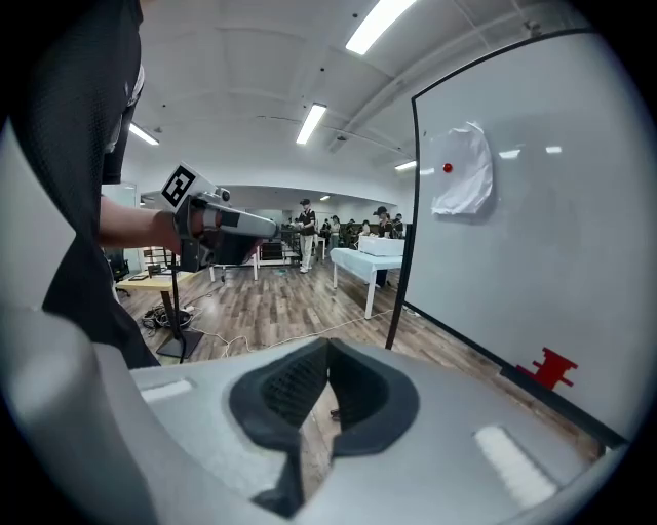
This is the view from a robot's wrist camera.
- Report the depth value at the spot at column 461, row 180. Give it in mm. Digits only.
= 347
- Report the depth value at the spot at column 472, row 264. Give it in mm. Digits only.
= 343
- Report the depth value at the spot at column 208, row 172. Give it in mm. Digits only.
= 3165
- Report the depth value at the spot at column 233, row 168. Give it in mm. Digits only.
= 3357
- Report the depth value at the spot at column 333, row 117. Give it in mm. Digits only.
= 2689
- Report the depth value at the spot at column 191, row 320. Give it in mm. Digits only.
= 1535
